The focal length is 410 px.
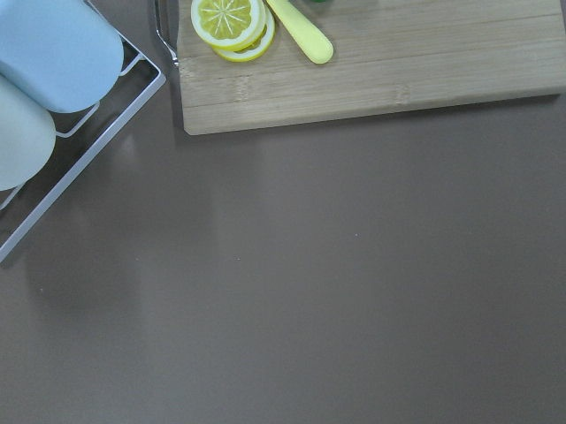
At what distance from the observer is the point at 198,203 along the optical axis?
0.36 m

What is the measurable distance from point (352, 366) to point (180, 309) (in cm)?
15.5

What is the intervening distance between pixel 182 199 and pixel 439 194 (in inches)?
8.80

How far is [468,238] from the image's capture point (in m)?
0.35

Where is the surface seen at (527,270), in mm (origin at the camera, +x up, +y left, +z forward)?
(-48, -206, 347)

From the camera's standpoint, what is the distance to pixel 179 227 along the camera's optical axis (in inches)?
14.27

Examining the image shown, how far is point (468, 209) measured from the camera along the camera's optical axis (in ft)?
1.16

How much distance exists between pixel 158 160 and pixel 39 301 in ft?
0.54

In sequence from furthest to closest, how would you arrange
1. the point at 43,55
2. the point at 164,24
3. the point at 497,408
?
the point at 164,24
the point at 497,408
the point at 43,55

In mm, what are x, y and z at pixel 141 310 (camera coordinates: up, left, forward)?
(-84, 124, 359)

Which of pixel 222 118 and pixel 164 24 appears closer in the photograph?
pixel 222 118

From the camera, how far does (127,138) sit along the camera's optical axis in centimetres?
37.0

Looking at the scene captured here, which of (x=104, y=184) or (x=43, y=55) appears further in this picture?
(x=104, y=184)

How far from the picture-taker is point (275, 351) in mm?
351

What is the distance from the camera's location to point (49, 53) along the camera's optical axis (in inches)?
9.51

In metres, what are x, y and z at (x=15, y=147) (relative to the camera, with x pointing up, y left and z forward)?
(0.043, 0.171, 0.262)

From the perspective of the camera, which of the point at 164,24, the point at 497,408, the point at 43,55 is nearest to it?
the point at 43,55

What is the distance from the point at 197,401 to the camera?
35.1cm

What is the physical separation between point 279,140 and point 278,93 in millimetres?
40

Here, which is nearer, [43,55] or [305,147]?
[43,55]

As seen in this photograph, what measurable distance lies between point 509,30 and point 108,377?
0.46 m

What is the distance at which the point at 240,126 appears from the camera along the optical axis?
0.36m

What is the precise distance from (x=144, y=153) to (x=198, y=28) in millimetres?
116
